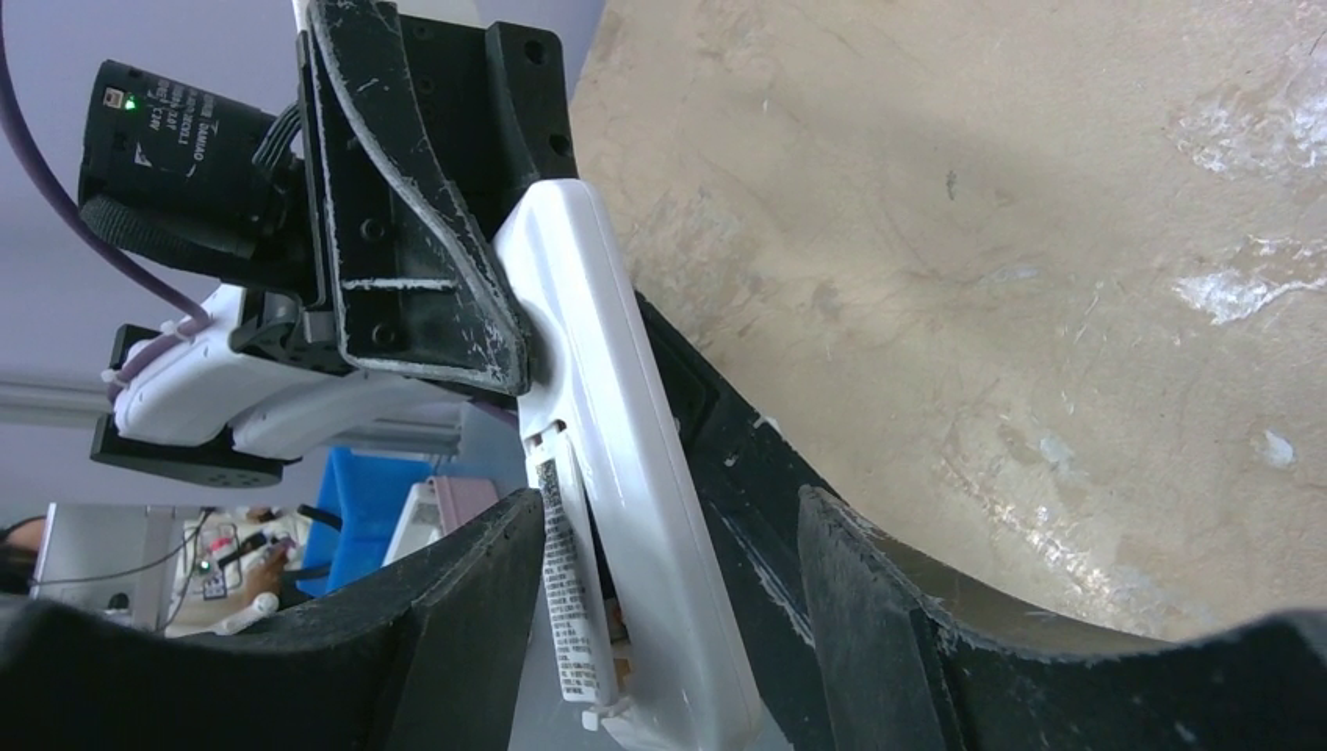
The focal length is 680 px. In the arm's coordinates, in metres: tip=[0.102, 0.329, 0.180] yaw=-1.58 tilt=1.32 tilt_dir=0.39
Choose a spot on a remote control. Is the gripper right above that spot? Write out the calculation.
Remote control: at (634, 470)
Spot straight below the gripper: (667, 505)
Error right in the picture ≈ 0.003 m
Error up in the picture ≈ 0.006 m
Picture right, in the arm's axes = (cos(yaw), sin(yaw)) = (cos(-1.58), sin(-1.58)) = (-0.009, -1.000)
Picture up, in the arm's axes = (-sin(yaw), cos(yaw)) = (1.000, -0.009)
Move = error right · picture right + error up · picture up = 0.003 · (-0.009, -1.000) + 0.006 · (1.000, -0.009) = (0.006, -0.003) m
Target = tip + move = (0.102, 0.329) + (0.006, -0.003) = (0.108, 0.326) m
Length of the move = √(0.006² + (-0.003)²) = 0.007 m
Lined up (within 0.02 m)? 0.007 < 0.02, so yes
